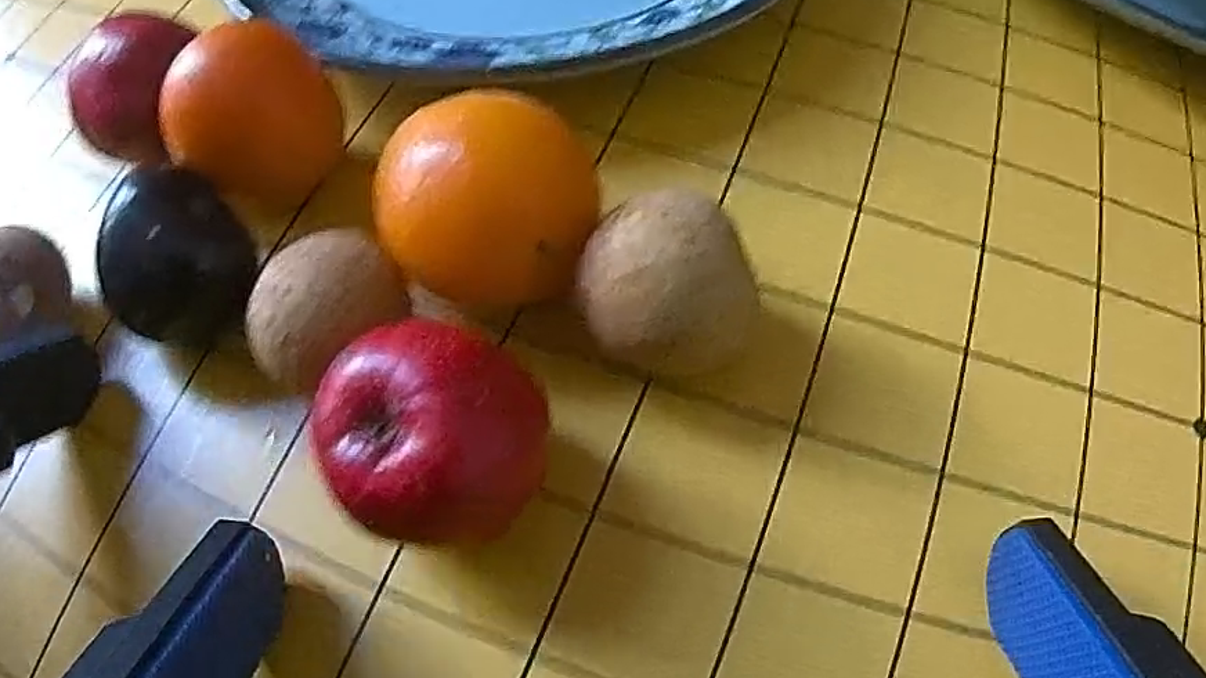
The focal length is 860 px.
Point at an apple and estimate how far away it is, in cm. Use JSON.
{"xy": [432, 431], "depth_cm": 9.6}
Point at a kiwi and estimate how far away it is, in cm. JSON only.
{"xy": [663, 281], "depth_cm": 11.1}
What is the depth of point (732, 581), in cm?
11.4
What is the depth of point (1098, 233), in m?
0.147
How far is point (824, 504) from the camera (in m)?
0.119
